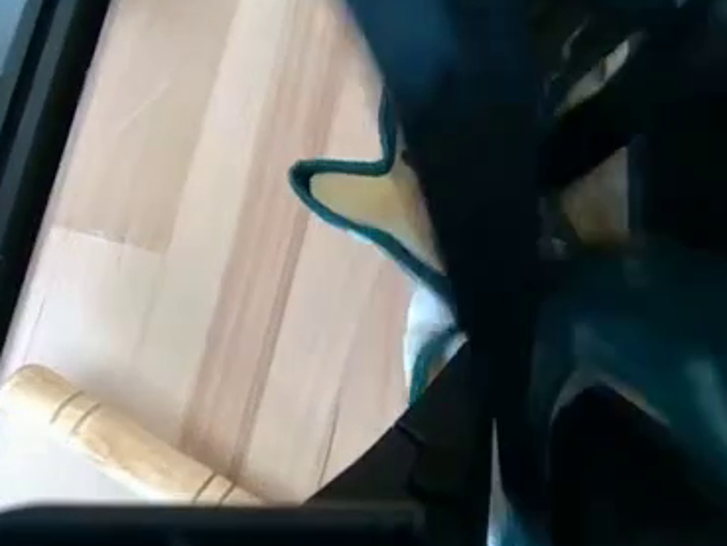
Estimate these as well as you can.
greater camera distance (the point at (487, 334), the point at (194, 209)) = The point at (194, 209)
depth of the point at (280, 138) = 23 cm
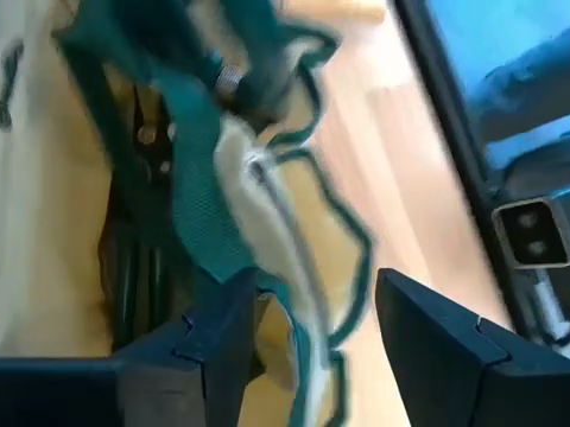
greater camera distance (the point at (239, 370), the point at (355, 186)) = The point at (355, 186)
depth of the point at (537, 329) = 27 cm
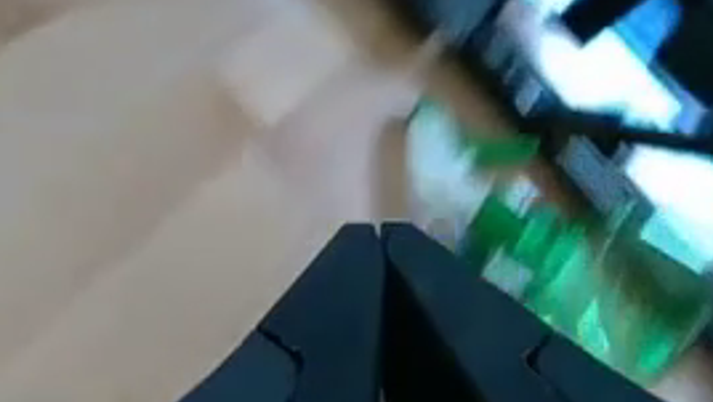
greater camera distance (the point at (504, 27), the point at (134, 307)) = The point at (504, 27)
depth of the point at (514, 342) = 8 cm
